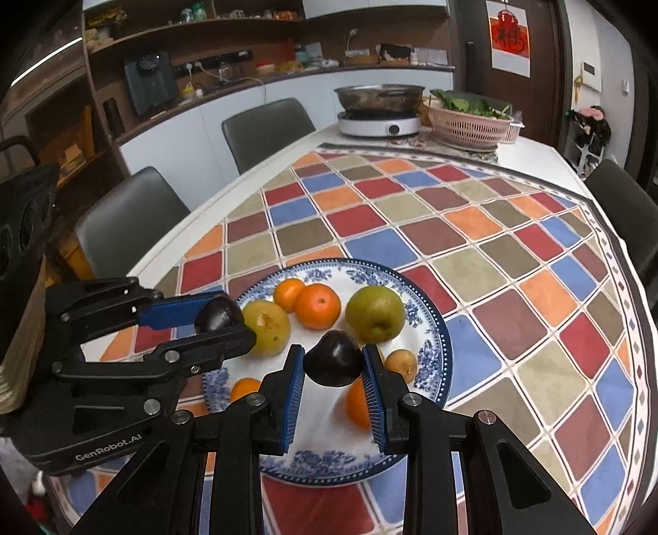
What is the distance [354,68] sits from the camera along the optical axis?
4.350ft

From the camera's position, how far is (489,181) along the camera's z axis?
0.395 m

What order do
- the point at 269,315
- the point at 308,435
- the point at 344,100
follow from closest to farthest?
1. the point at 308,435
2. the point at 269,315
3. the point at 344,100

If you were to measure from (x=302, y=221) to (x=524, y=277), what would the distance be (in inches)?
12.28

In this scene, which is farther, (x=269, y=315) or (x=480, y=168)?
(x=480, y=168)

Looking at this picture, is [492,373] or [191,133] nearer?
[492,373]

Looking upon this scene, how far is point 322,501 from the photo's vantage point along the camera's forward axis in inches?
5.19

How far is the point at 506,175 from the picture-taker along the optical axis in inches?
16.28

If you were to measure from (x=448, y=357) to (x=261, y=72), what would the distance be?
1.800 metres

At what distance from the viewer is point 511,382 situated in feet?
0.545

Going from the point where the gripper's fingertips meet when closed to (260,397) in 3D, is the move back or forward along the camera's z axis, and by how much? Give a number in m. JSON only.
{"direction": "back", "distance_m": 0.050}

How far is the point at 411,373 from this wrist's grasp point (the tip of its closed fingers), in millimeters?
78

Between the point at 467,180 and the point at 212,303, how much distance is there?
465mm

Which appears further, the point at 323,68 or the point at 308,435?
the point at 323,68

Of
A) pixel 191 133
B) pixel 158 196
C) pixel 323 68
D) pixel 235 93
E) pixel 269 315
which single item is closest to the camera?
pixel 269 315

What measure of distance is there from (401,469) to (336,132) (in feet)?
2.751

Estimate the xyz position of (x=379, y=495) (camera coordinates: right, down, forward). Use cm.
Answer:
(3.3, 14.9, 13.0)

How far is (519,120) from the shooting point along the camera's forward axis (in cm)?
52.3

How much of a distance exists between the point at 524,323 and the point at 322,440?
0.711 ft

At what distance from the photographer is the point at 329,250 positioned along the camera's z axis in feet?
1.018

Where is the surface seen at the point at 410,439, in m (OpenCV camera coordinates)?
(0.024, 0.048, 0.065)

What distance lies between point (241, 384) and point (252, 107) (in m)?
1.308

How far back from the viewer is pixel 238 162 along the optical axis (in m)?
0.702

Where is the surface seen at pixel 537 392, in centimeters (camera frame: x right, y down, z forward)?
(17.9, 9.5, 15.2)

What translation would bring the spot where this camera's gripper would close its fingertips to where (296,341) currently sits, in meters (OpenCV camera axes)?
(-0.035, 0.016, 0.098)

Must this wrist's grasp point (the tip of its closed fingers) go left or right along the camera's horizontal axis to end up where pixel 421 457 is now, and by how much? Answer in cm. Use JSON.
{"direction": "right", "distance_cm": 2.2}

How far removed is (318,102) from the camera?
1411mm
